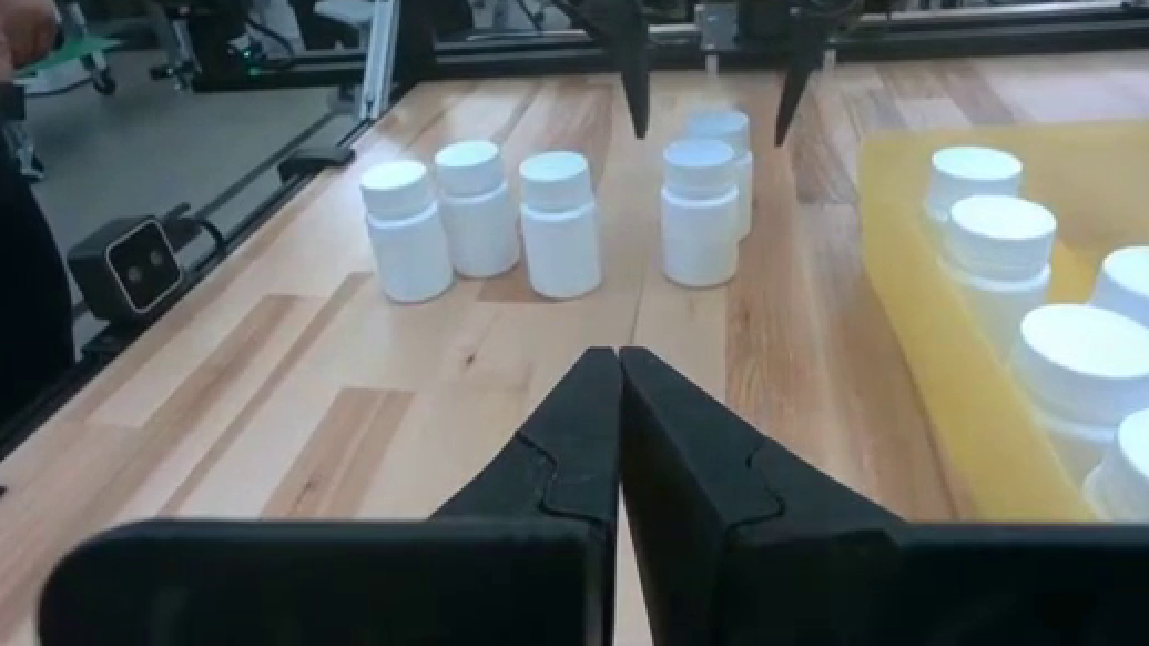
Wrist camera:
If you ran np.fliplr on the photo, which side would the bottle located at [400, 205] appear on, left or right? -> Right.
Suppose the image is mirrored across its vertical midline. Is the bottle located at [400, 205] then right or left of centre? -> Right.
